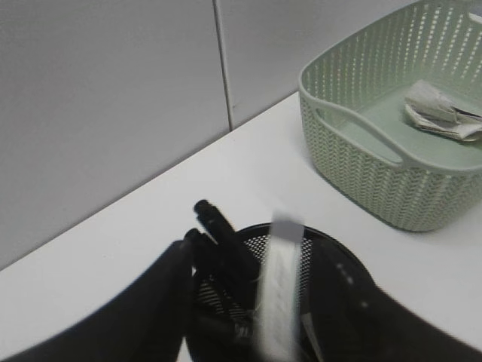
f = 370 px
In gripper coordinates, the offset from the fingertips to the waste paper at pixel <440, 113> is 17.5 cm to the right, 0.1 cm up and 23.2 cm forward.
